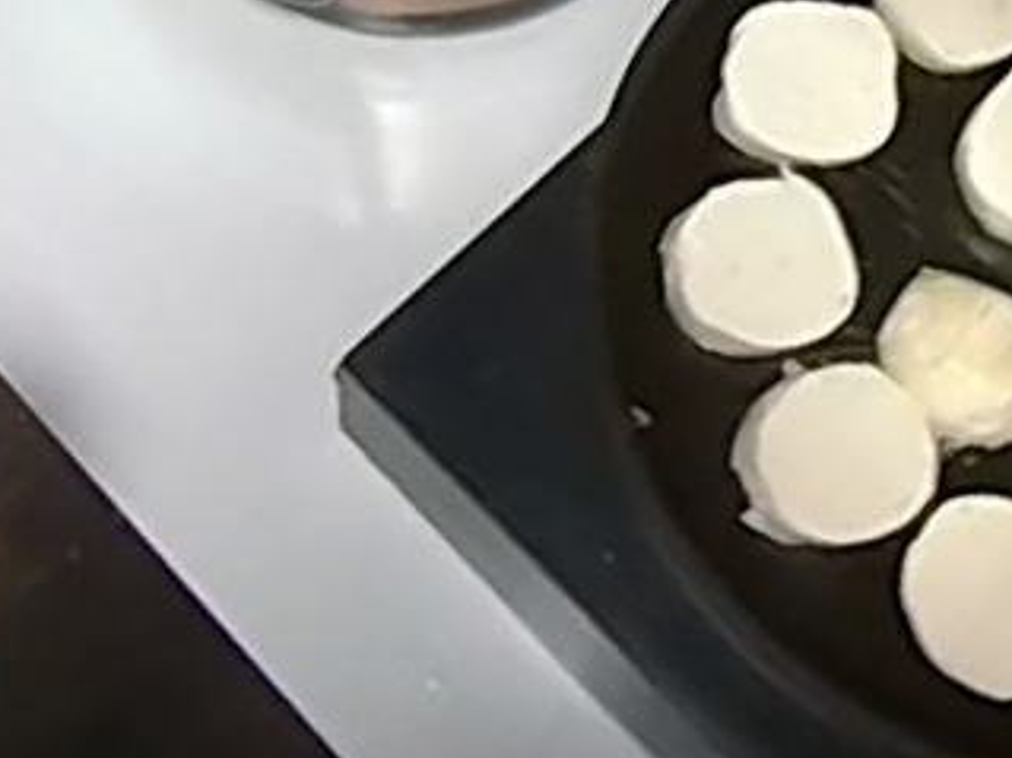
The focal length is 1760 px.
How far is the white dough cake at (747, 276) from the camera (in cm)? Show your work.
Endpoints: (660, 262), (858, 262)
True size ≈ 6.7 cm
Size in pixels = 858 − 660 = 198 px
Depth = focal length × true size ÷ size in pixels = 1760 × 6.7 ÷ 198 = 59.6 cm
